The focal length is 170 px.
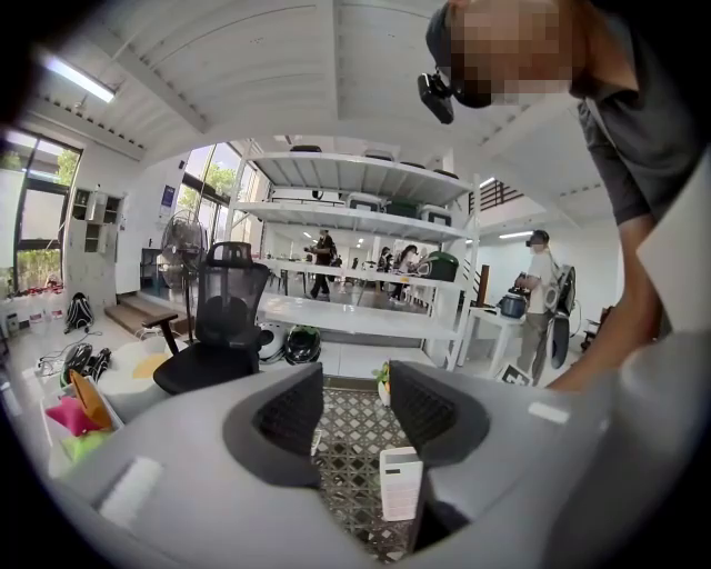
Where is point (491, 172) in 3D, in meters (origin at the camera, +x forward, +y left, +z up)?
(1.642, -1.787, 1.482)

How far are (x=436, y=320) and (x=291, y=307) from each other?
1.454 m

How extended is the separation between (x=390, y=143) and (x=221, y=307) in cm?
232.4

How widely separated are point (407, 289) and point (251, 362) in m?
4.146

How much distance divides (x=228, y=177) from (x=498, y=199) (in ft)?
27.312

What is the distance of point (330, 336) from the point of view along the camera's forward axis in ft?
5.822

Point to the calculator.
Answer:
(399, 485)

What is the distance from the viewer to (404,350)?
1.796 metres

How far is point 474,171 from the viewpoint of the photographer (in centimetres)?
159.0

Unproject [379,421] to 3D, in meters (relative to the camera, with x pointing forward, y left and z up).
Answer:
(0.399, -0.060, -0.402)

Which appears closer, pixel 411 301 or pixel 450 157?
pixel 450 157

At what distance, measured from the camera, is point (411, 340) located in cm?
188.1

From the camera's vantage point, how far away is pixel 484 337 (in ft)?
6.570

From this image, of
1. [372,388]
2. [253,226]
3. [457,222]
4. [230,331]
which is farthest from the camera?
[253,226]

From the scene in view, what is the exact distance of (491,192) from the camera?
3632 mm

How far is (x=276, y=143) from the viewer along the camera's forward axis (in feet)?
14.460

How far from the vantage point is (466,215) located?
56.15 inches

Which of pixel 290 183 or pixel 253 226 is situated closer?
pixel 290 183
